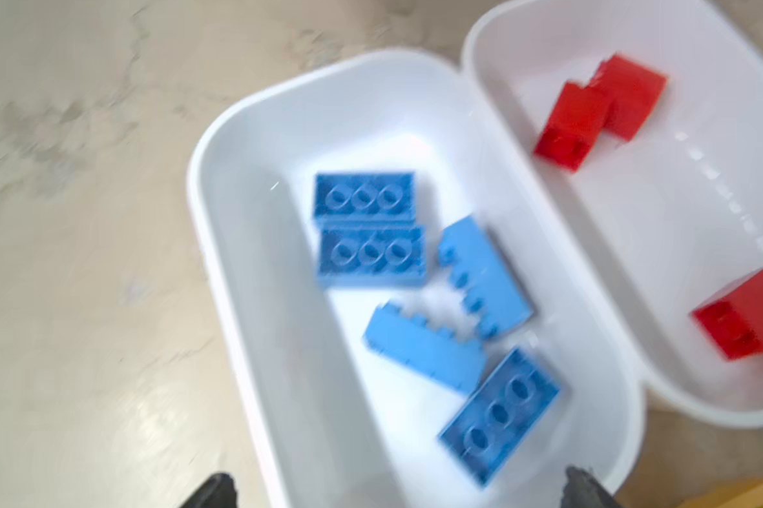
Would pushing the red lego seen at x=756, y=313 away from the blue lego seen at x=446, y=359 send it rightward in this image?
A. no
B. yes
B
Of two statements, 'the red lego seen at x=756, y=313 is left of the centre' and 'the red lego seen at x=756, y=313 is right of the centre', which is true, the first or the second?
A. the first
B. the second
B
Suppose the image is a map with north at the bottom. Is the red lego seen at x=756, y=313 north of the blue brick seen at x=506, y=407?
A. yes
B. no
B
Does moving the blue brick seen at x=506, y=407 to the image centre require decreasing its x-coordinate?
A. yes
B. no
A
